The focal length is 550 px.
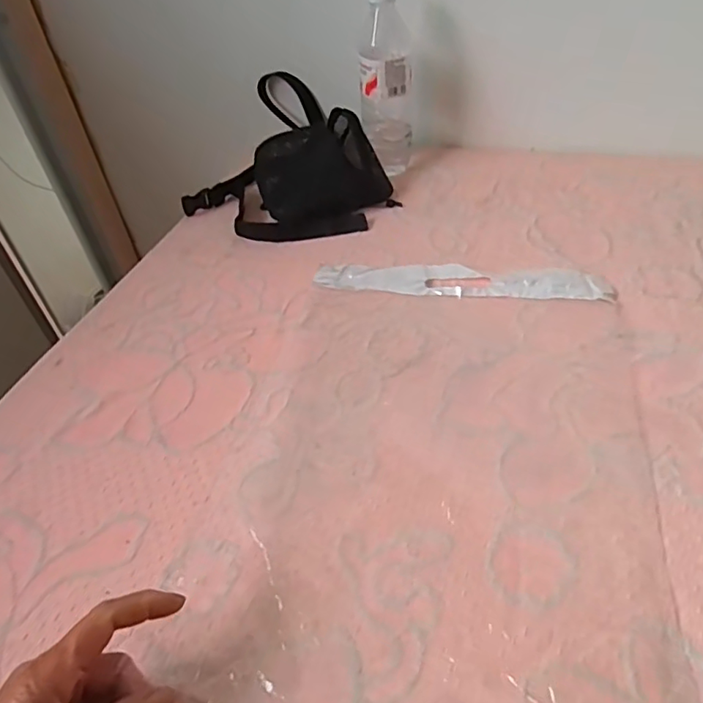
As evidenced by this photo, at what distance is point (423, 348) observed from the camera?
1.682 feet

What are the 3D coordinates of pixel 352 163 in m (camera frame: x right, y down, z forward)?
(0.002, -0.261, 0.765)

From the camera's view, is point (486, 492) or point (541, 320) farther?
point (541, 320)

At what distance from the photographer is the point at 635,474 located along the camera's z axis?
1.322ft

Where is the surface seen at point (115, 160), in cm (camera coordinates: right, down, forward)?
(-45.5, -36.7, 106.1)

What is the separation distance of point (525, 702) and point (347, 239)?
495mm

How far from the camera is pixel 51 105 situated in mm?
1069

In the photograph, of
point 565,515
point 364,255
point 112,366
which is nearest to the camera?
point 565,515

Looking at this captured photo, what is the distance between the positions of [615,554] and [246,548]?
0.810 feet

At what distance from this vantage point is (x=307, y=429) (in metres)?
0.458

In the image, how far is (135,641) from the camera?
0.345 meters

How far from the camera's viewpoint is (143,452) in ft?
1.502

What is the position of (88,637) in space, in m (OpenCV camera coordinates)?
(-0.134, 0.146, 0.281)

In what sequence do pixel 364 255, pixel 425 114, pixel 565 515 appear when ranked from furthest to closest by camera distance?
pixel 425 114
pixel 364 255
pixel 565 515

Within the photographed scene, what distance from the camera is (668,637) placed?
0.321m

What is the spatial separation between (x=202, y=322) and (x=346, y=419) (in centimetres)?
21.0

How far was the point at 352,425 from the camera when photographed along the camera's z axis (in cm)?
45.5

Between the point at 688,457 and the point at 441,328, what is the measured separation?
0.228m

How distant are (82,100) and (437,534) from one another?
976 mm

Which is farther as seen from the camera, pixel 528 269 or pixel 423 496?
pixel 528 269

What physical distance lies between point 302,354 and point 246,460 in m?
0.124

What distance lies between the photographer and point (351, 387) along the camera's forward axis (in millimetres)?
488

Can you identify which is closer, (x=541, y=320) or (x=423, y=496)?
(x=423, y=496)
